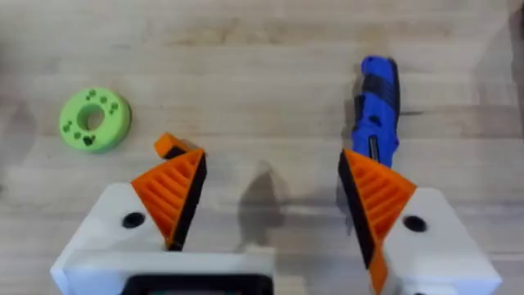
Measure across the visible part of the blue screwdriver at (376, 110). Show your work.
Actual span ~ 5.2 cm
Opposite edges: (354, 110), (399, 112)
Span in the image = sqrt((399 - 354)**2 + (112 - 110)**2) = 45 px
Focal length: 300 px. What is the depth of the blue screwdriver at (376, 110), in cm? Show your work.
Distance = focal length * actual span / span in the image = 300 * 5.2 / 45 = 34.7 cm
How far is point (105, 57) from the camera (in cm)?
43.4
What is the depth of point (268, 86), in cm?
41.0
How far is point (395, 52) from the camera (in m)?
0.41
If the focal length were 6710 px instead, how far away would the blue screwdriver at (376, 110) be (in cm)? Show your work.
Distance = focal length * actual span / span in the image = 6710 * 5.2 / 45 = 775.4 cm
